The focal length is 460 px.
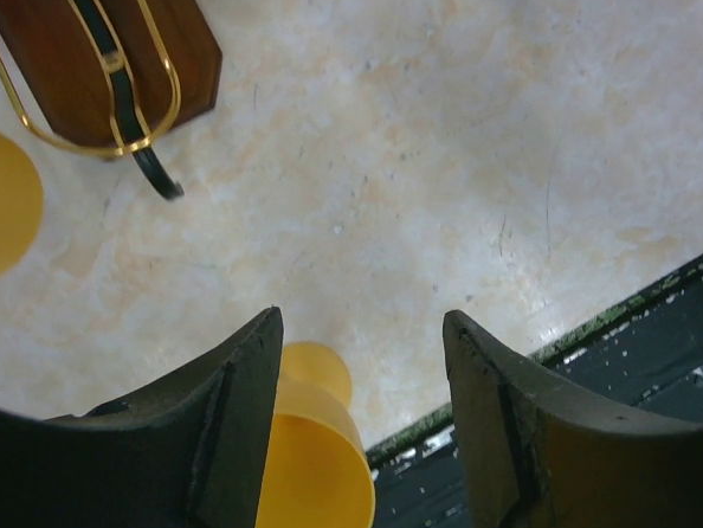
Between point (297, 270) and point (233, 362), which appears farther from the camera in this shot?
point (297, 270)

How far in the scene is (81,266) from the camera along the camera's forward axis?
1.174 ft

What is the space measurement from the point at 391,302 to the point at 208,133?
0.194 m

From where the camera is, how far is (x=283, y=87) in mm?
360

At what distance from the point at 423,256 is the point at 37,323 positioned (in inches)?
11.95

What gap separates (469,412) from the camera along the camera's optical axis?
0.112 m

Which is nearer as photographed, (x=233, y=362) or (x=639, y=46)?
(x=233, y=362)

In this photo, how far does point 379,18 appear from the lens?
36.1 cm

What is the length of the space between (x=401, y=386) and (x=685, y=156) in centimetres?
30.0

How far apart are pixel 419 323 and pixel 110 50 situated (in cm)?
30.0

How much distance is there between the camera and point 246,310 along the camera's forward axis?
0.363m

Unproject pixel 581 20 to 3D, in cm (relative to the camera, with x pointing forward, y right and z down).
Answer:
(36.6, 18.6, -19.7)

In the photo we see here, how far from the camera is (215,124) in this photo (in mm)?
359

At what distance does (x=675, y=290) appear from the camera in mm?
372

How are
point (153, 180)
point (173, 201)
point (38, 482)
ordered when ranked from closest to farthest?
point (38, 482) → point (153, 180) → point (173, 201)

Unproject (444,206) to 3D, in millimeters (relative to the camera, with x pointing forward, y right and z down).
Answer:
(366, 74, -45)

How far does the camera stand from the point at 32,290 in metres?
0.357
